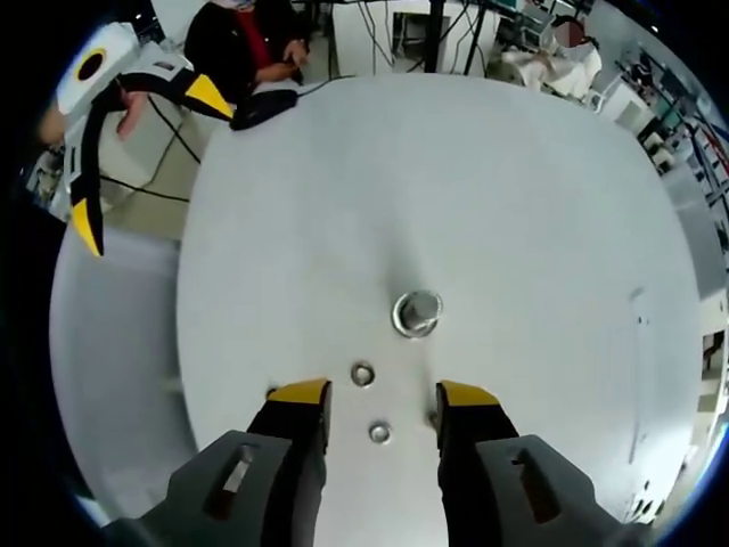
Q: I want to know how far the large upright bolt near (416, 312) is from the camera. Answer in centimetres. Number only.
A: 13.0
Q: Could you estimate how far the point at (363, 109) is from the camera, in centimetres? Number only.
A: 26.6
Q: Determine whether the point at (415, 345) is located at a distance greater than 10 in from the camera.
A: No.
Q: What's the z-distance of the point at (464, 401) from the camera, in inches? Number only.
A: 3.2
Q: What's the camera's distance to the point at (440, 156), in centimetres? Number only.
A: 24.0
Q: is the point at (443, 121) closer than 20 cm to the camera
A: No.
